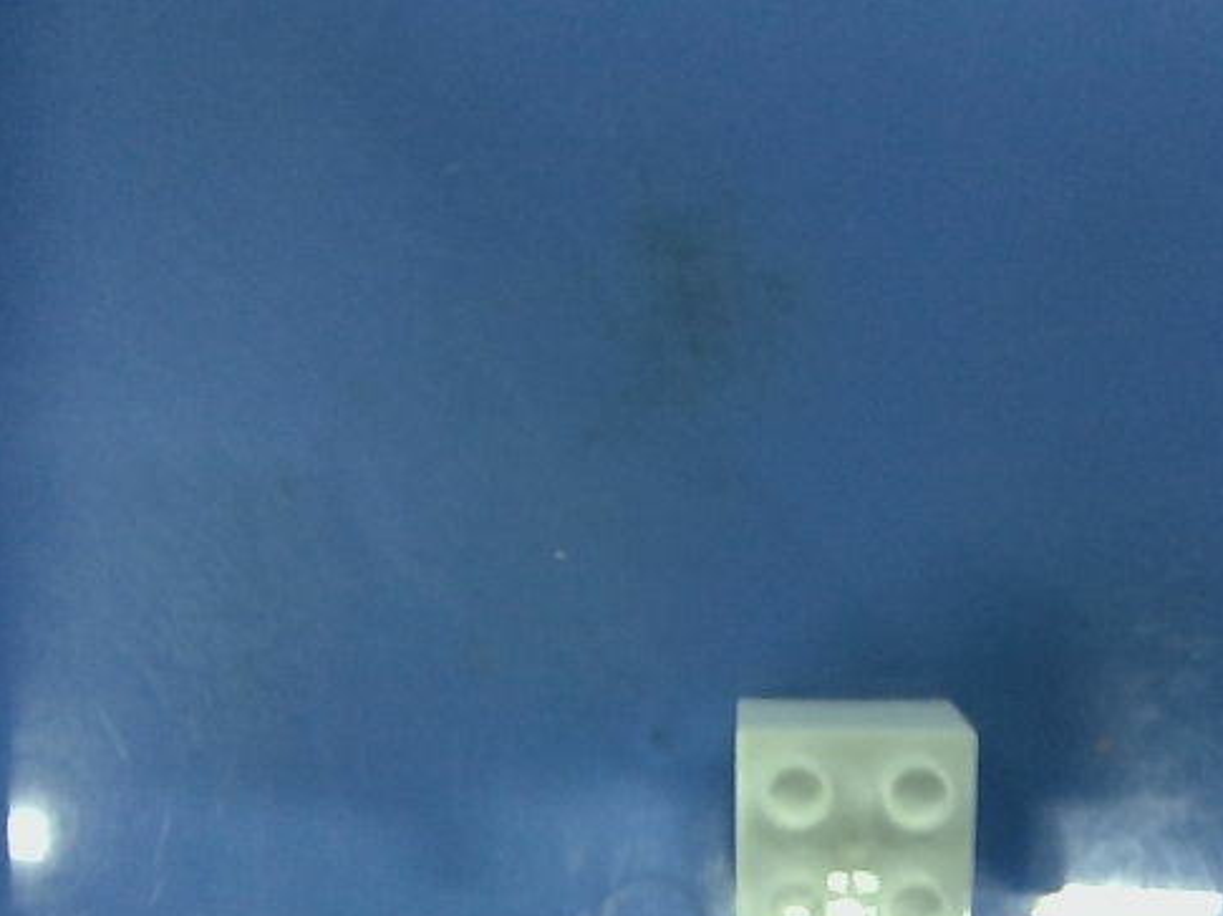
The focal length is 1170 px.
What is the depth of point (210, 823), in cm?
19.6
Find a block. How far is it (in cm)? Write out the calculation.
Pixel: (858, 791)
Edge pixels: (737, 827), (974, 827)
Size in pixels = 974 − 737 = 237 px
Real size ≈ 3.4 cm
Depth = focal length × real size ÷ size in pixels = 1170 × 3.4 ÷ 237 = 16.8 cm
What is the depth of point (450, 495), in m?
0.190
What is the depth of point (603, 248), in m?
0.186
